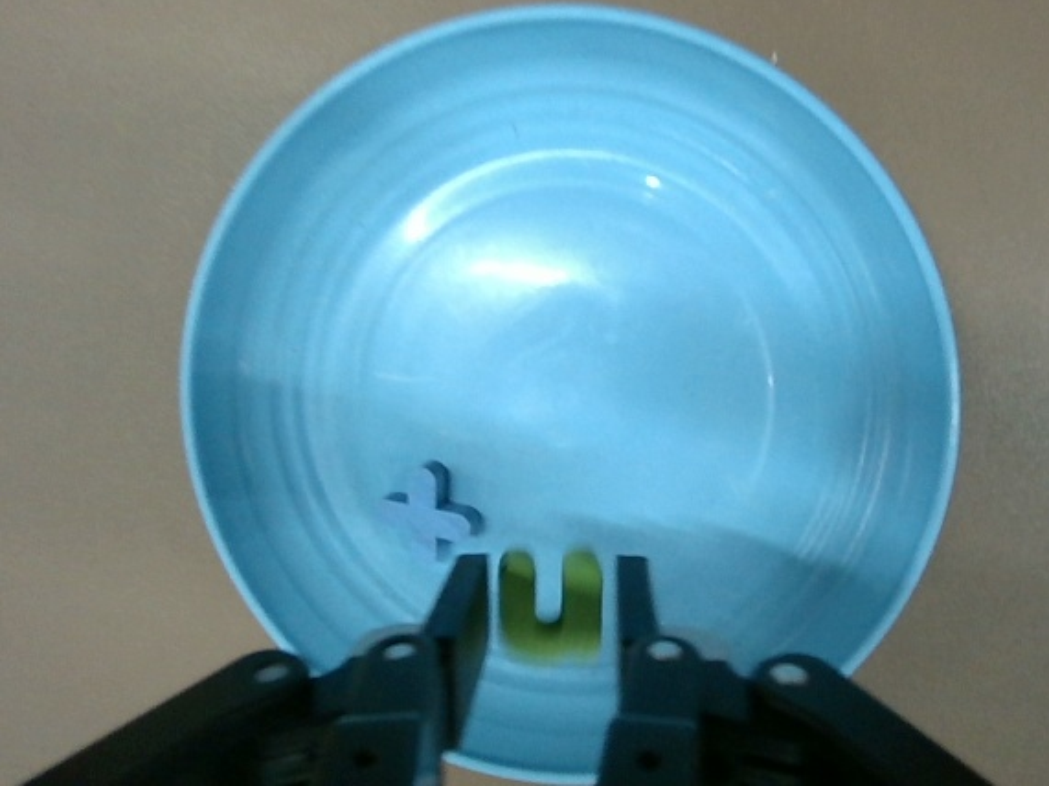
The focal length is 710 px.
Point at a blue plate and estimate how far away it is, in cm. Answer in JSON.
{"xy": [564, 254], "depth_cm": 19.8}
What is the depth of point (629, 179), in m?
0.192
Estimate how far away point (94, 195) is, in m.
0.218
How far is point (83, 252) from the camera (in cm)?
22.0
